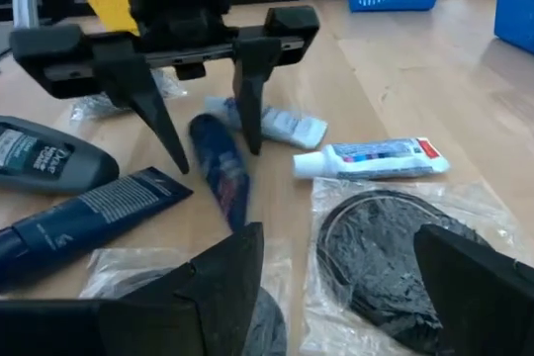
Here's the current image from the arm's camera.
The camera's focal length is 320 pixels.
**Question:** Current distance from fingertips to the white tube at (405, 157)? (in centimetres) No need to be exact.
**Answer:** around 12 centimetres

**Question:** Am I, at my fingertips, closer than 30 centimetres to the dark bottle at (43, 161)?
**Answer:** yep

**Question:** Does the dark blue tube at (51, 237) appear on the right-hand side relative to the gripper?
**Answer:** nope

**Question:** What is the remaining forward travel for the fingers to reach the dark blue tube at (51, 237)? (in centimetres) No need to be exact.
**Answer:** around 5 centimetres

